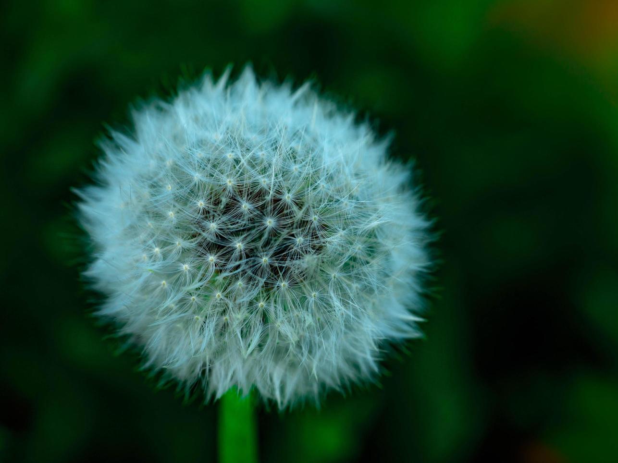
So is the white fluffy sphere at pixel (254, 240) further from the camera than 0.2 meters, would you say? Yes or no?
no
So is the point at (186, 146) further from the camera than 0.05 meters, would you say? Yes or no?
yes
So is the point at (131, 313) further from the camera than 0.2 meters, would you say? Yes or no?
no
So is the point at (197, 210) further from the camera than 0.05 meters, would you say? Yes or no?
yes
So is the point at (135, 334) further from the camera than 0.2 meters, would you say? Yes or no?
no
